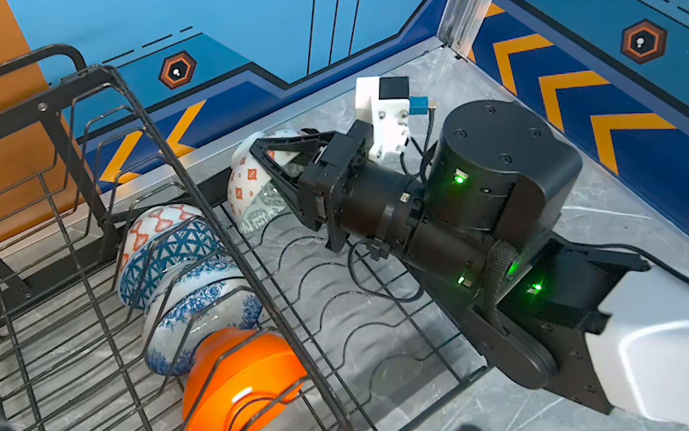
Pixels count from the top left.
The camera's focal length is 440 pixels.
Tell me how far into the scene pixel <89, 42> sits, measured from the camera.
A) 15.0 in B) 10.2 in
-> A
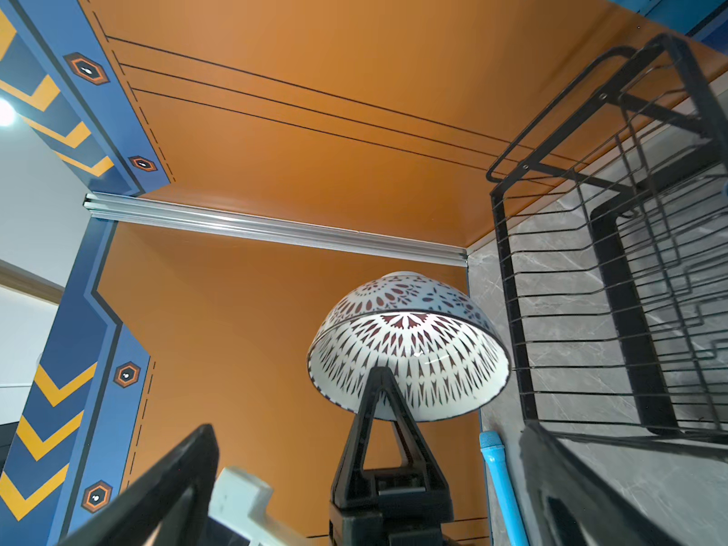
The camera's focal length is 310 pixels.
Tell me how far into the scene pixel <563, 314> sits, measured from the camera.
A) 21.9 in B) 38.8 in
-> A
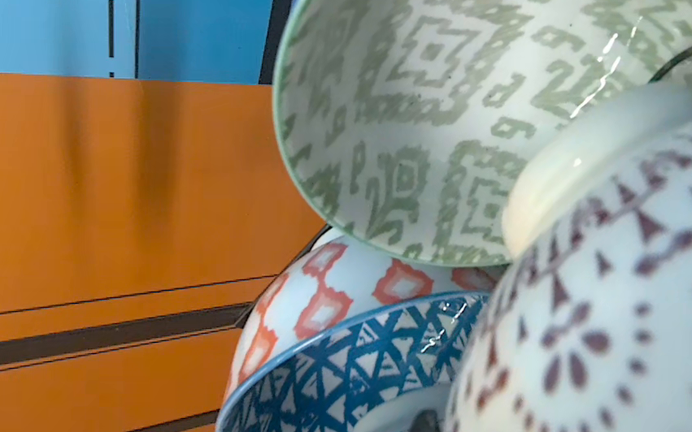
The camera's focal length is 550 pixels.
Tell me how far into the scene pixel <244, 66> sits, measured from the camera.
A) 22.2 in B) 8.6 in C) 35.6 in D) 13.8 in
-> D
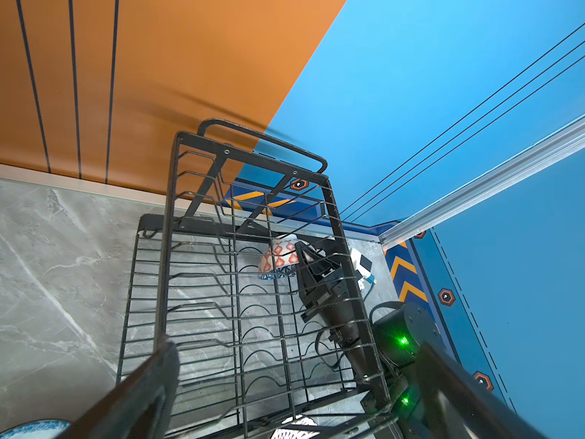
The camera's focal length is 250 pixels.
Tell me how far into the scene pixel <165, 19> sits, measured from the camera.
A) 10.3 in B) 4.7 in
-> A
